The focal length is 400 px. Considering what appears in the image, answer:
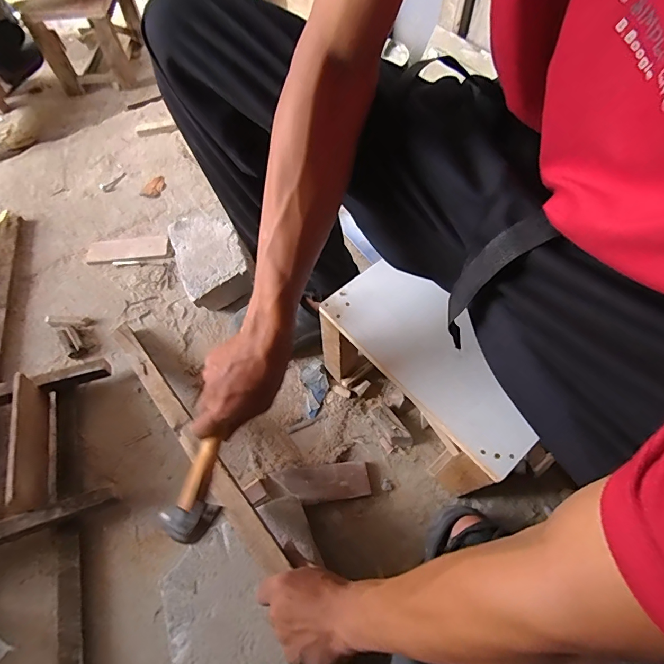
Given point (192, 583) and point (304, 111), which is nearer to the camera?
point (304, 111)

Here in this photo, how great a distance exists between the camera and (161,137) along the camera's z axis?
3.440 feet

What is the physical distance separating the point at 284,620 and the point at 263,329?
0.950 ft

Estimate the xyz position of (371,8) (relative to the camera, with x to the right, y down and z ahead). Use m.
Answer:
(0.026, -0.216, 0.265)

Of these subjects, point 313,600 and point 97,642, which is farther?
point 97,642

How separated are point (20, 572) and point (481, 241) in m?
0.751

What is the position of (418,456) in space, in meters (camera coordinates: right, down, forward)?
(0.138, 0.199, 0.631)

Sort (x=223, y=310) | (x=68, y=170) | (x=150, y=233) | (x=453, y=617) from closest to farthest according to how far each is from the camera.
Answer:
(x=453, y=617) < (x=223, y=310) < (x=150, y=233) < (x=68, y=170)

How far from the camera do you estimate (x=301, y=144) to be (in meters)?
0.323

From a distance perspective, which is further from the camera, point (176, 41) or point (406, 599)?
point (176, 41)

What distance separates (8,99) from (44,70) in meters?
0.143

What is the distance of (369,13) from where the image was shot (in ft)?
0.879

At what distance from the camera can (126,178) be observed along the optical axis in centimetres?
98.7

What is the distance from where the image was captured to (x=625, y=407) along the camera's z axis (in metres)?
0.241

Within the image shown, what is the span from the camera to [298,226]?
354mm

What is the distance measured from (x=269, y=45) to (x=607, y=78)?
12.57 inches

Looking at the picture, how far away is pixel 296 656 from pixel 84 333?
66.2cm

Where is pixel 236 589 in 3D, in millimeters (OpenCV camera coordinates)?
(-119, 321, 494)

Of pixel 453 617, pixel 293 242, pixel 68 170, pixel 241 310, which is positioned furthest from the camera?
pixel 68 170

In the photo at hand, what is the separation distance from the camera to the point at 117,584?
556 millimetres

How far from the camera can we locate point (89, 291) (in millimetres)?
821

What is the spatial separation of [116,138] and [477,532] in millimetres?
1234

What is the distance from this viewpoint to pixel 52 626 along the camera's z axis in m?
0.548
